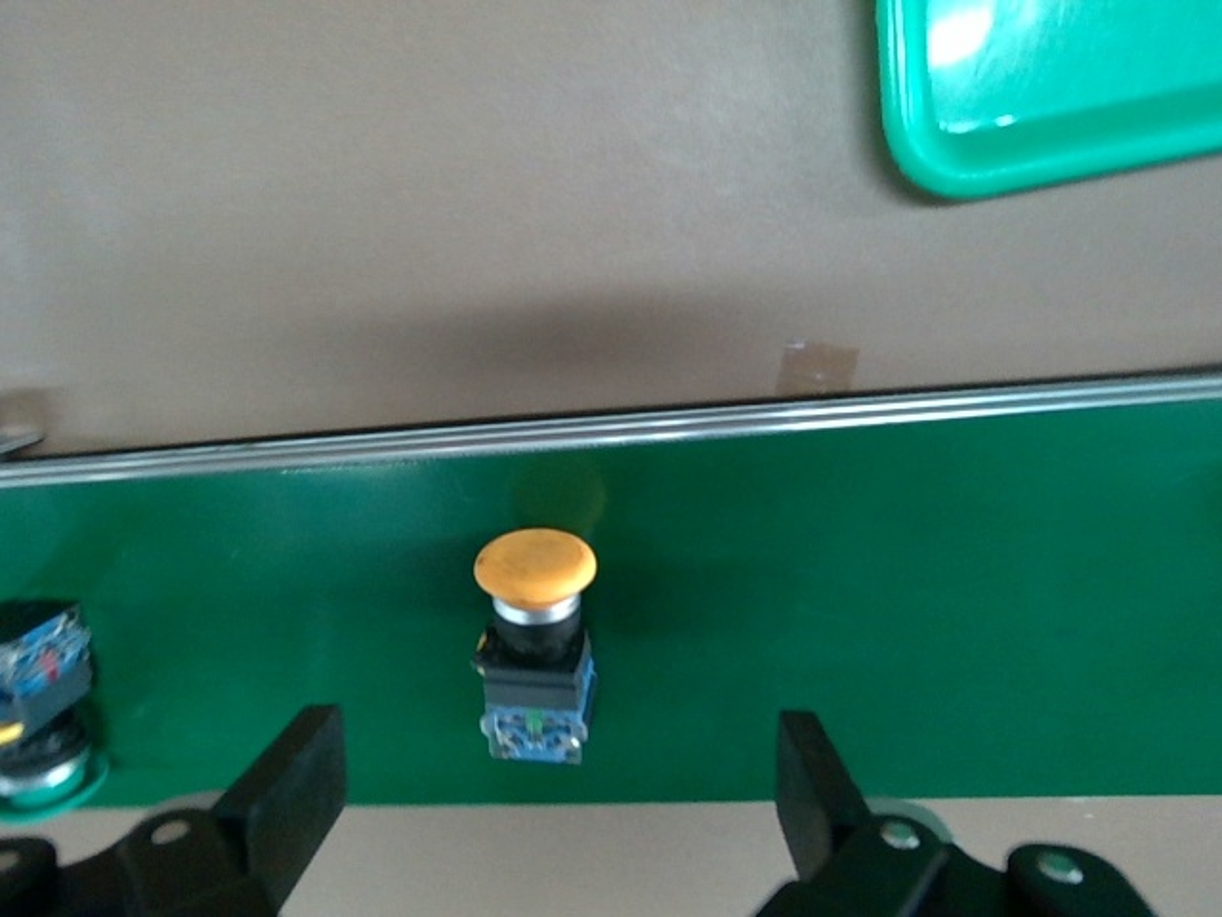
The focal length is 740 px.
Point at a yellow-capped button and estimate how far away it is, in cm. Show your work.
Position in the image: (531, 568)
Edge pixels: (485, 590), (585, 543)
Size in the image = sqrt((585 - 485)^2 + (590 - 543)^2) = 110 px
Physical size ≈ 3.6 cm
Distance from the camera = focal length * physical size / size in the image = 740 * 3.6 / 110 = 24.2 cm
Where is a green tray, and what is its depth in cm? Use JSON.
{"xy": [1007, 94], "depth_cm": 25.7}
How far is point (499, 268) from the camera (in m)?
0.296
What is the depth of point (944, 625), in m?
0.252
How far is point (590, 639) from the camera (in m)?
0.266
